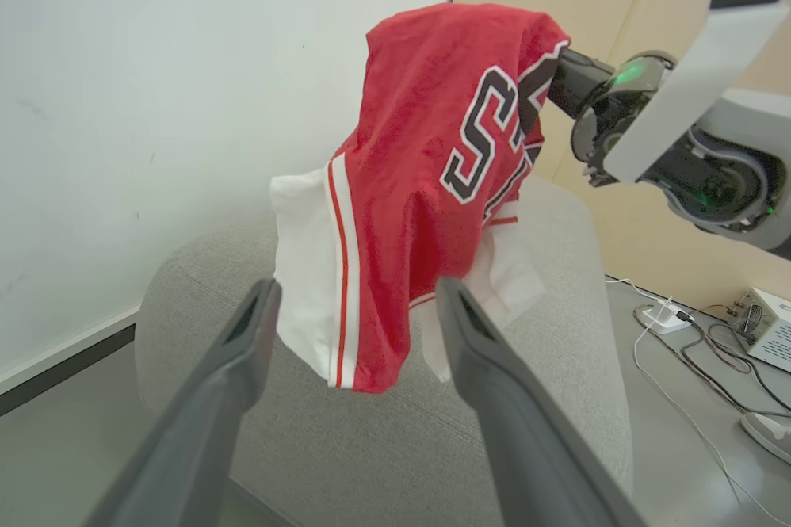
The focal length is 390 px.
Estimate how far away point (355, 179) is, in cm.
24.2
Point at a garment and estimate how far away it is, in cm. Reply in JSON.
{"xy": [389, 216], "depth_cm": 22.3}
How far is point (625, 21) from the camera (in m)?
1.242
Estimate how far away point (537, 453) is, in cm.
6.1
